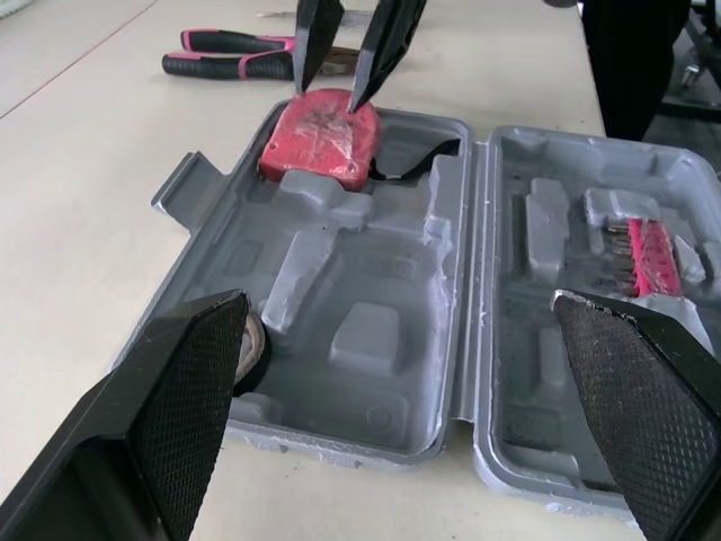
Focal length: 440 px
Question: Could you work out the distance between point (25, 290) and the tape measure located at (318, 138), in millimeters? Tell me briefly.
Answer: Around 161 mm, point to point.

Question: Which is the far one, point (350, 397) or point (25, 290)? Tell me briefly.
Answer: Farther: point (25, 290)

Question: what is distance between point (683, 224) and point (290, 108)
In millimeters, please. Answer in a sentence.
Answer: The distance is about 218 mm.

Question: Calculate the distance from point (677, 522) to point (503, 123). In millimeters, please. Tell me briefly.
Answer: approx 266 mm

